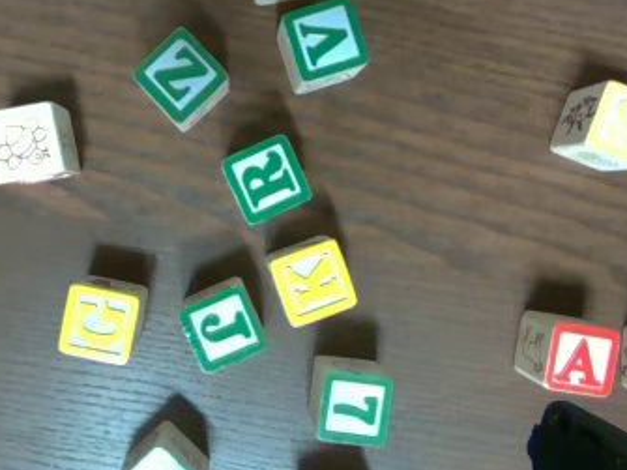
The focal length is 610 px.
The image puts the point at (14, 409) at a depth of 27 cm.
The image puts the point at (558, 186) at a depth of 30 cm.
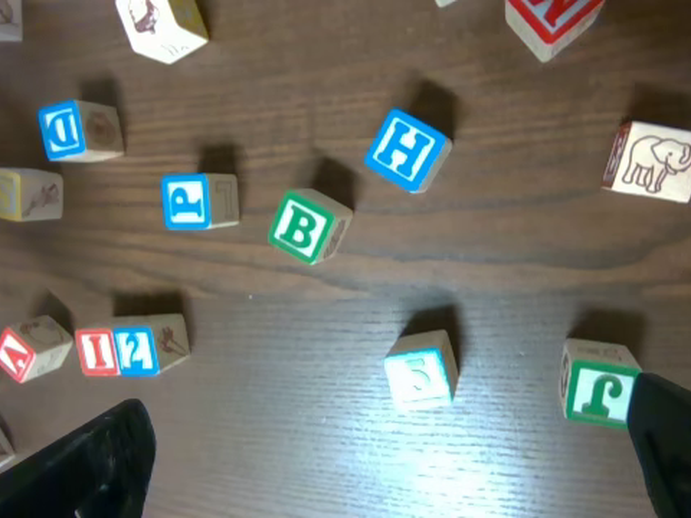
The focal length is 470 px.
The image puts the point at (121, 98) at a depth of 30 cm.
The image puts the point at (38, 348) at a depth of 32 cm.
